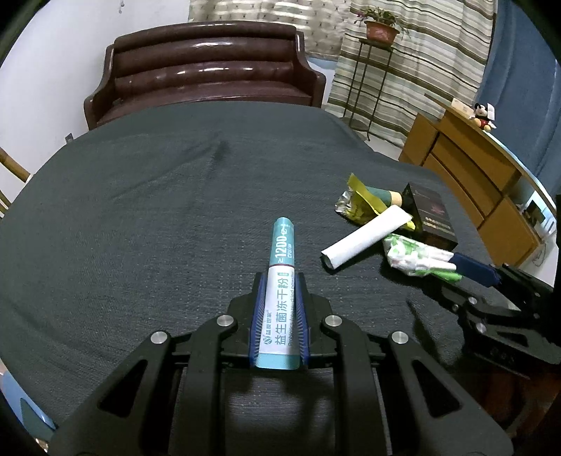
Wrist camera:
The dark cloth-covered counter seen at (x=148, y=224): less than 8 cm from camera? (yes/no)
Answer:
no
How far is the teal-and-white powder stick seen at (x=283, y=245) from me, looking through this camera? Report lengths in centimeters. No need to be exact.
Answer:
13 cm or so.
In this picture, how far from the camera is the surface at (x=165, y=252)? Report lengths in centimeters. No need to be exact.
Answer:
Roughly 16 cm.
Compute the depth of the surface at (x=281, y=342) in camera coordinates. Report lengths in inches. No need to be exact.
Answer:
It's 4 in away.
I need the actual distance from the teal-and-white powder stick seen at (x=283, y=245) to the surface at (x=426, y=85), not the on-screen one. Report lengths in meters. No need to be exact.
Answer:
2.12 m or so.
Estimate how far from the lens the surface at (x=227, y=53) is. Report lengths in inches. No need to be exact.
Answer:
Around 55 in.
